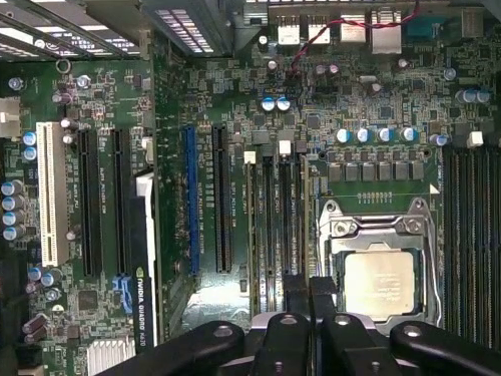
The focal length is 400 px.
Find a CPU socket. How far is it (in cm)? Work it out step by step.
Location: (379, 280)
Edges: (322, 269), (434, 260)
Apparent size = √((434 − 322)² + (269 − 260)²) = 112 px
Real size ≈ 7.1 cm
Distance = focal length × real size / apparent size = 400 × 7.1 / 112 = 25.4 cm
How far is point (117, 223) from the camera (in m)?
0.24
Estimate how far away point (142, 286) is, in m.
0.18
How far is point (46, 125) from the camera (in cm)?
23.0
